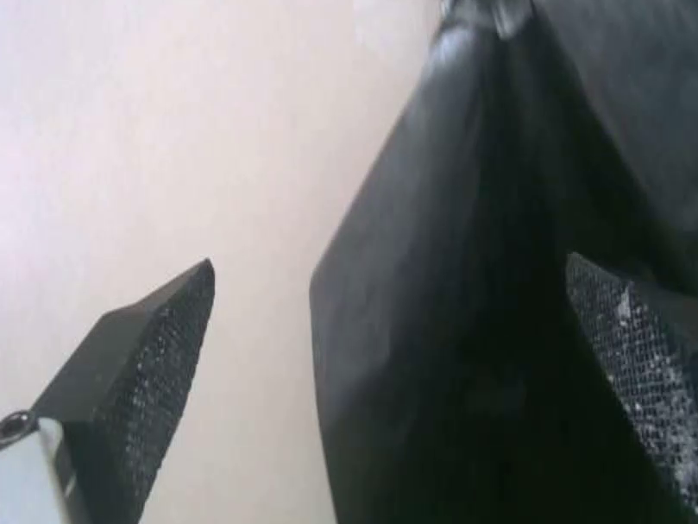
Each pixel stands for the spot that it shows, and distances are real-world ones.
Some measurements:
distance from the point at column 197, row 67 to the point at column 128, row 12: 4.4 inches
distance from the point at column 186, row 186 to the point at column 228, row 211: 2.3 inches
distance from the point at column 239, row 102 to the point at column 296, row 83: 2.5 inches
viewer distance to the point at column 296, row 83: 12.1 inches
